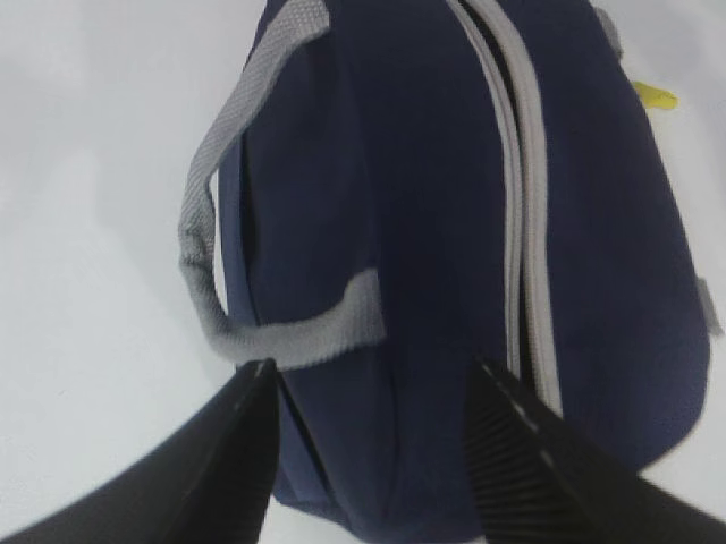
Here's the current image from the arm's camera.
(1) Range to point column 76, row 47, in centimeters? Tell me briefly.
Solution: Looks like 37 cm.
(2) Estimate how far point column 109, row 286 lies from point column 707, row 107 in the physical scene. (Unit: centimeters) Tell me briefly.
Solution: Somewhere around 48 cm.
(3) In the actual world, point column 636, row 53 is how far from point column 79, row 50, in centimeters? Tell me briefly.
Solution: About 43 cm apart.
